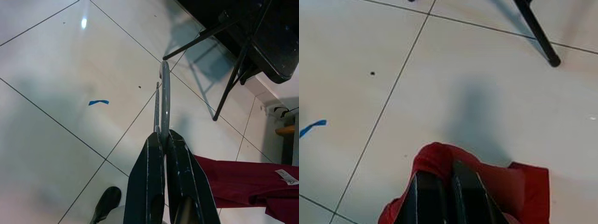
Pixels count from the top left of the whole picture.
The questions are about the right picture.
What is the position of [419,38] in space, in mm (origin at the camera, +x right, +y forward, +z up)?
(-77, 897, 189)

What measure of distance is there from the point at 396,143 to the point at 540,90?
34.9 cm

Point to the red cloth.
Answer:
[522, 203]

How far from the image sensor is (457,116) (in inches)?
31.68

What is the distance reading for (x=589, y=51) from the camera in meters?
0.805

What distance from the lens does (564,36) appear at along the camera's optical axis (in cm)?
82.9

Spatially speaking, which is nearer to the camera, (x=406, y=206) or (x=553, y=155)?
(x=406, y=206)

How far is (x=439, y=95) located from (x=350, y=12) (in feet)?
1.235

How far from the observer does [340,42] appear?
3.063 feet

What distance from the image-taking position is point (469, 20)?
89.0 cm

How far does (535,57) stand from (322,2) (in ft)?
2.058

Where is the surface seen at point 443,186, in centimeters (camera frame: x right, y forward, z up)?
(-0.1, 8.8, -1.9)

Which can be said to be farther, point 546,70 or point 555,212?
point 546,70

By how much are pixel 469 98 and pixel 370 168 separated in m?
0.285

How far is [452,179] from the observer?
0.090 meters

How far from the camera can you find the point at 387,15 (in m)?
0.939

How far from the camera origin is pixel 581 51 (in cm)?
80.8

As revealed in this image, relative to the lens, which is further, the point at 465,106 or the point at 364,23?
the point at 364,23
